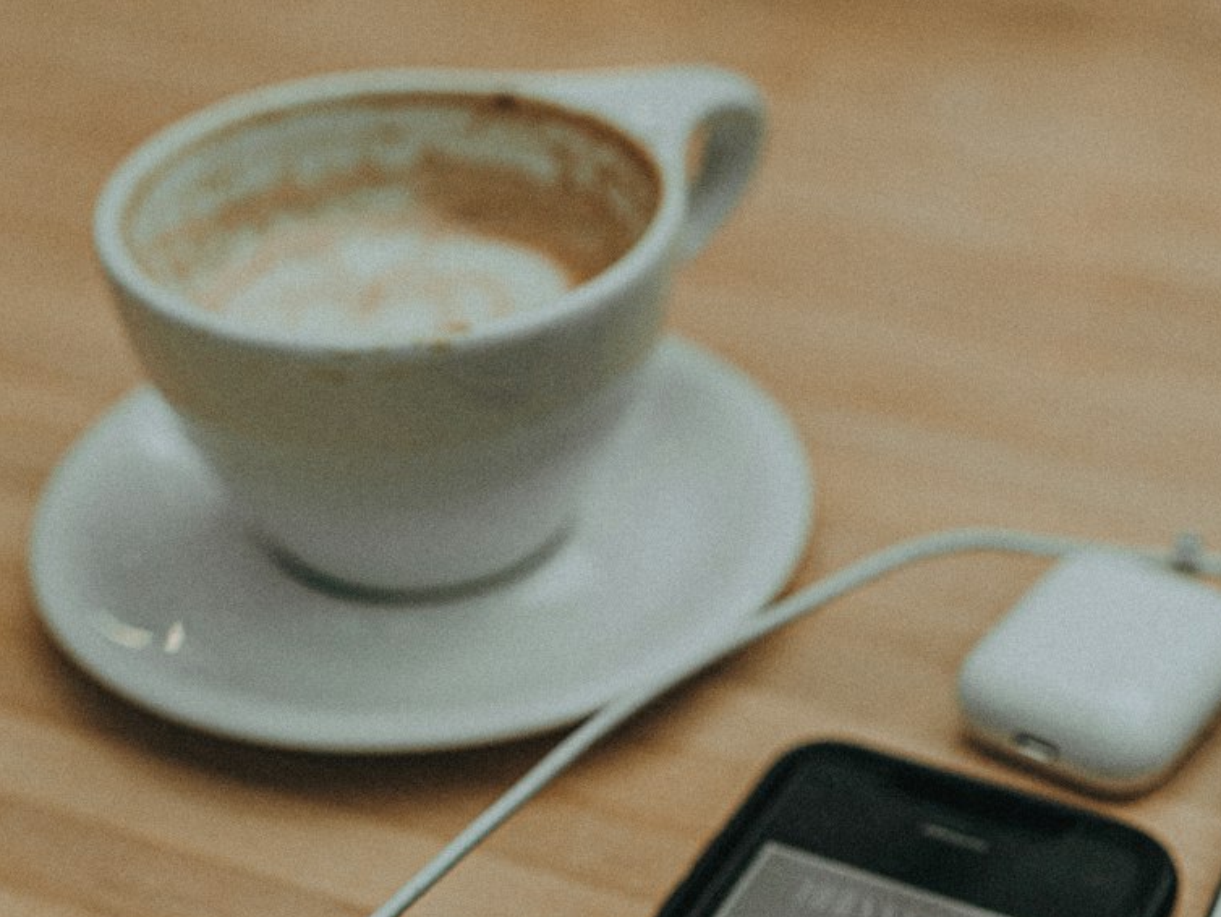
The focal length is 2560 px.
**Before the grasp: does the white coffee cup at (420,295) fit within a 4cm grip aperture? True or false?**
False.

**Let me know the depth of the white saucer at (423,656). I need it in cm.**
About 46.1cm.

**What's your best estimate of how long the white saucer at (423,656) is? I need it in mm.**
About 140mm.

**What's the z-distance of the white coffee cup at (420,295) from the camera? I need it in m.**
About 0.480m.

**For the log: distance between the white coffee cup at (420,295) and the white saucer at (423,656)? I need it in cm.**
About 7.1cm.

